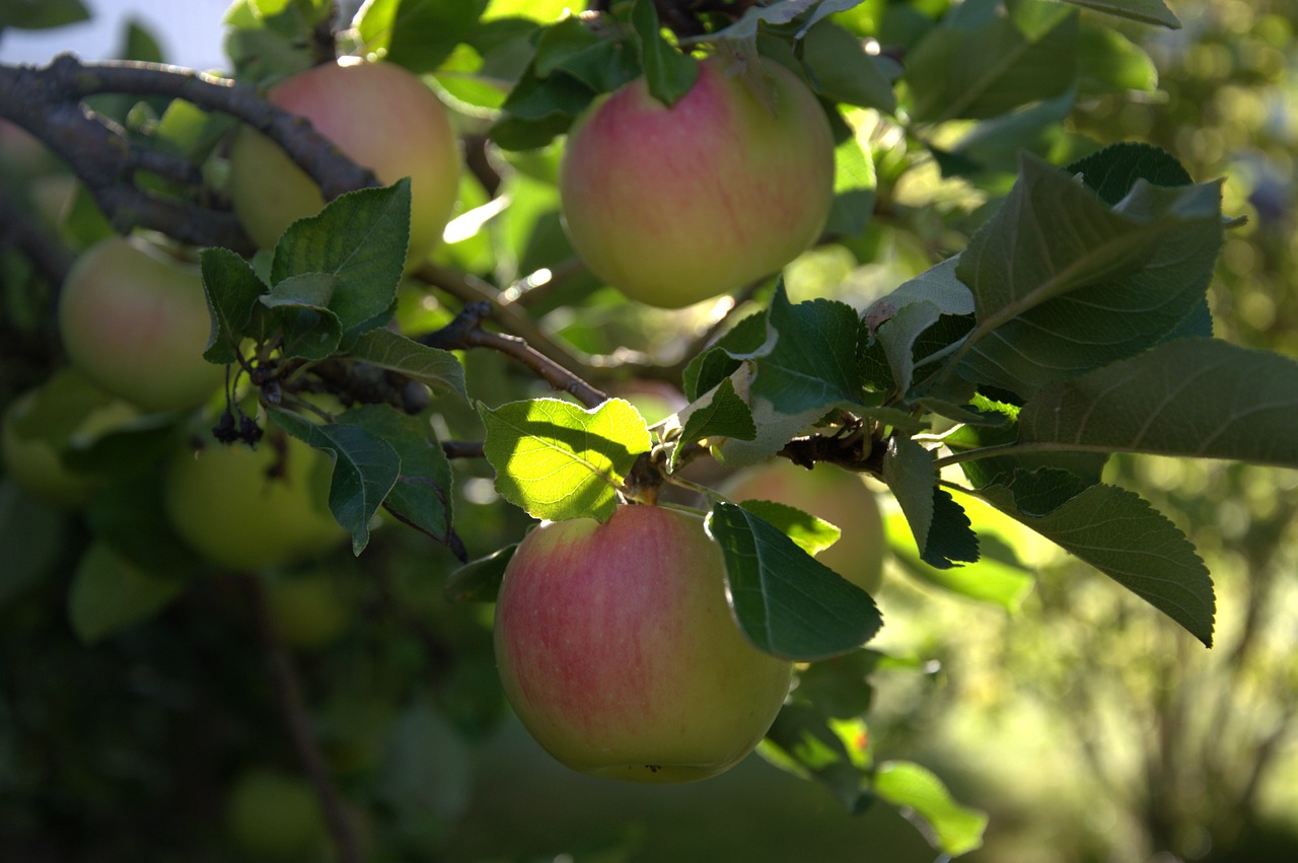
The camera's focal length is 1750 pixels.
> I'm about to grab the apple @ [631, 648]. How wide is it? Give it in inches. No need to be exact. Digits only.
3
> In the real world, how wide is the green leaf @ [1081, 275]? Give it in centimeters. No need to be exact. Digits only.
5
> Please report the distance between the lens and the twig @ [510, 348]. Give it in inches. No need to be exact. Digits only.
19
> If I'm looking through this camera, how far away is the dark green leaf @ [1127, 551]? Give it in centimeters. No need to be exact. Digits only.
43
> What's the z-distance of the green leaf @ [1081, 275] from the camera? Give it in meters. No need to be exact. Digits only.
0.41
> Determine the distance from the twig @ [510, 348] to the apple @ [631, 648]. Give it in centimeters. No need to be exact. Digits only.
10
